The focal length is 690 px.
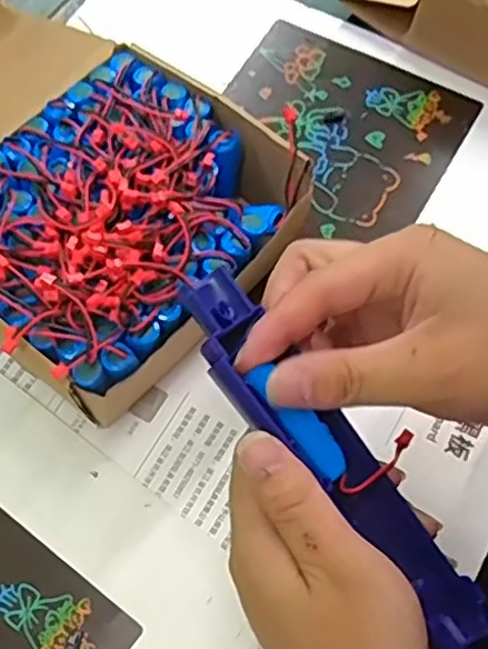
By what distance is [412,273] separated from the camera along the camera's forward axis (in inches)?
10.02

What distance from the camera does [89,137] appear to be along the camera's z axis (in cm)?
37.1

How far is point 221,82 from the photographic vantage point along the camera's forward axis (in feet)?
1.549

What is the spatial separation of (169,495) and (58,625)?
0.083 meters

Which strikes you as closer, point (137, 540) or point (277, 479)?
point (277, 479)

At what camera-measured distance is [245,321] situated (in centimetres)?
26.3

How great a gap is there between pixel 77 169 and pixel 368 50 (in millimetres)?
229

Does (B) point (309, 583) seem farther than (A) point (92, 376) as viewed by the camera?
No

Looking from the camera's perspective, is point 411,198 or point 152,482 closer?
point 152,482

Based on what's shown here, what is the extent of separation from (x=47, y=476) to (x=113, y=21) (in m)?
0.306

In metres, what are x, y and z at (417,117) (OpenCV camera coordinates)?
(0.105, -0.123, 0.466)

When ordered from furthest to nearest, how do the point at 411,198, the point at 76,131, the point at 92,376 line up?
1. the point at 411,198
2. the point at 76,131
3. the point at 92,376

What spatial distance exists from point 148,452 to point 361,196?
0.201 metres

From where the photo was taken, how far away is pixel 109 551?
0.324 meters

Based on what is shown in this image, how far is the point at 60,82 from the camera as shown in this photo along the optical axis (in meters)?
0.410

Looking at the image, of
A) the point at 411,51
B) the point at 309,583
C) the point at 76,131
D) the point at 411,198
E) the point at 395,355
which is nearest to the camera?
the point at 309,583

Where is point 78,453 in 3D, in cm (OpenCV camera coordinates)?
(-8.6, 6.7, 34.8)

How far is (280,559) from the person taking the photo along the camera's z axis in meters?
0.228

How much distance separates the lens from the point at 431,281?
0.253m

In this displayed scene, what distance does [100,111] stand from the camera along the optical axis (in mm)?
380

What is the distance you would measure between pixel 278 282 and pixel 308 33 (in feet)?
0.877

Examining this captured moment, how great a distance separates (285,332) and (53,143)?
7.33 inches

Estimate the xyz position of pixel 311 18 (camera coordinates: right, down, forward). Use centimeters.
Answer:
(4.2, -19.5, 50.0)
